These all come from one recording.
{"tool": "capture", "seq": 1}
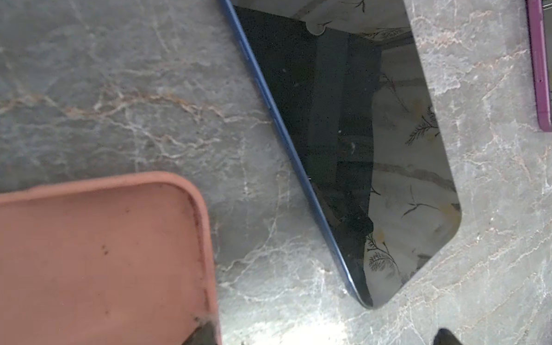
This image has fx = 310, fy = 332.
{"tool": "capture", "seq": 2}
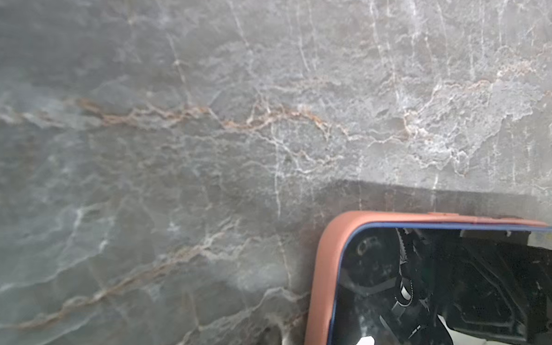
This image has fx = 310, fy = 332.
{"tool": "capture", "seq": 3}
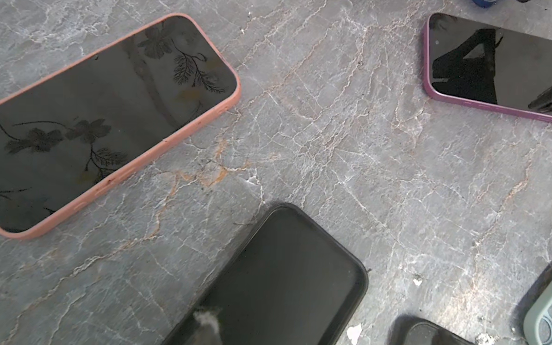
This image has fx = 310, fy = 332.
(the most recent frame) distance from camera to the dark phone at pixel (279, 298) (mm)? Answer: About 182 mm.
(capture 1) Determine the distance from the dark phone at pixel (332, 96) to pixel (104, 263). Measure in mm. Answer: About 89 mm.
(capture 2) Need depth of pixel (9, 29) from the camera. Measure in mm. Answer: About 73 mm.
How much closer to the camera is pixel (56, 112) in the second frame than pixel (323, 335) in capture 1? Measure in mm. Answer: 53 mm.
